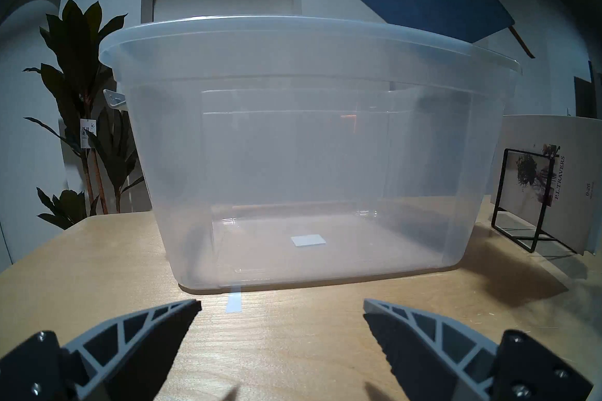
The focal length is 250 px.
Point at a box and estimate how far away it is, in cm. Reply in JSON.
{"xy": [317, 148], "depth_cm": 20.4}
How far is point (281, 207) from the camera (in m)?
0.223
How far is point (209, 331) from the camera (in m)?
0.203
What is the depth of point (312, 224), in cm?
23.4
